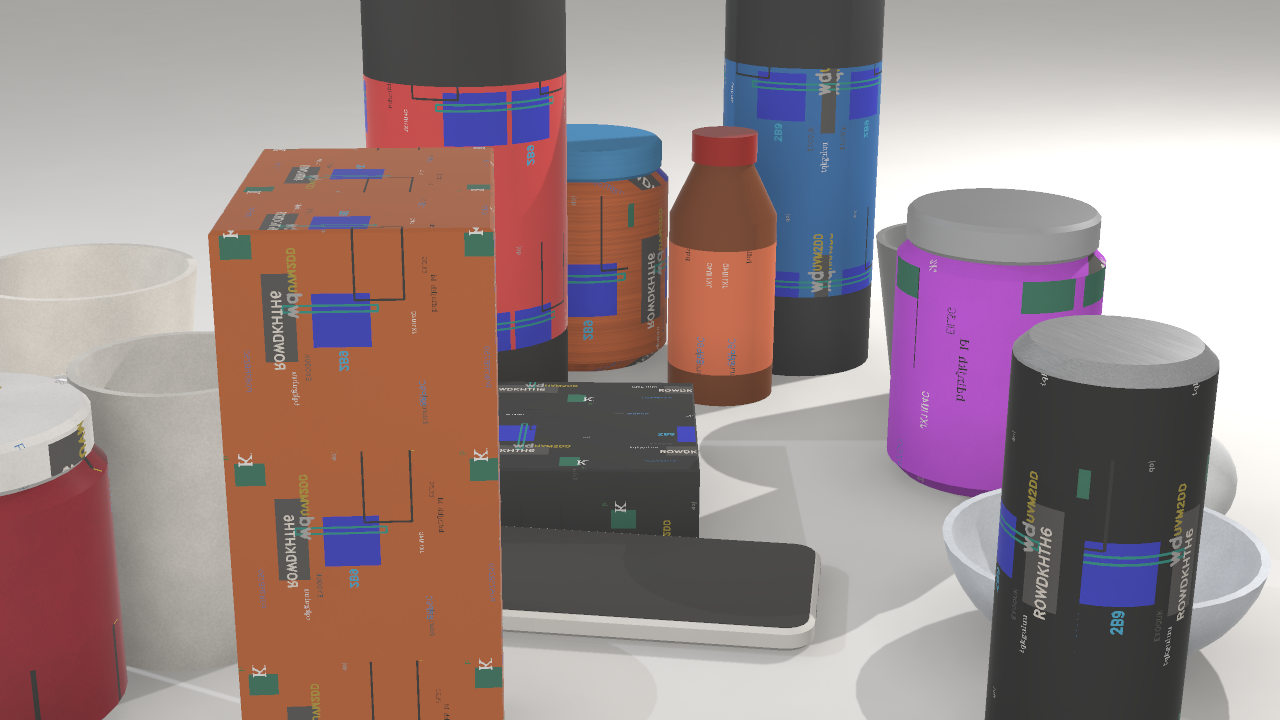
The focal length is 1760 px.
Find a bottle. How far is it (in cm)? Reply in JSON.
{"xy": [722, 272], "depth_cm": 79.8}
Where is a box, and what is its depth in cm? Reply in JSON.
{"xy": [362, 433], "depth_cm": 41.6}
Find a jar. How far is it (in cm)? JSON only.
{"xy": [974, 319], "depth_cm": 68.6}
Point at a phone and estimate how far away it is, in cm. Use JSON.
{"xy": [659, 588], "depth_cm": 61.0}
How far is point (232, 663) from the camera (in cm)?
57.2
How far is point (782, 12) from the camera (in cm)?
81.0
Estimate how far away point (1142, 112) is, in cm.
159.8
